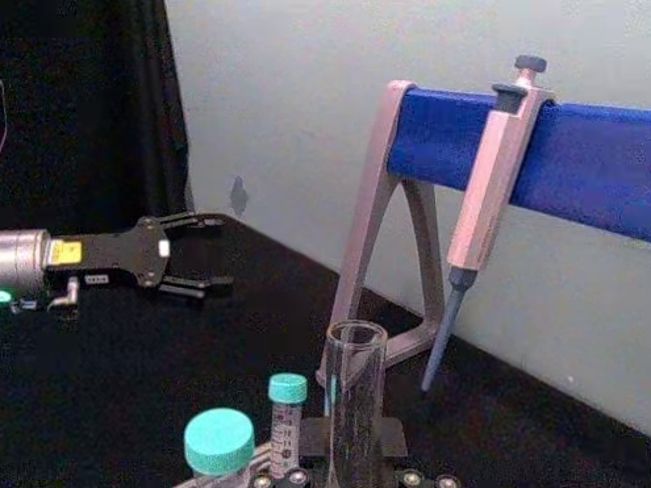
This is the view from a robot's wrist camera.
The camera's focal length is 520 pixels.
1. Is the spot at pixel column 602, row 304 nearer to the camera than the spot at pixel column 213, row 375, or the other way round?
spot at pixel column 602, row 304
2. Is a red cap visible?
no
3. does the spot at pixel column 558, row 413 sit further than 1000mm away from the lens
no
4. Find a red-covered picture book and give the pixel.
not visible
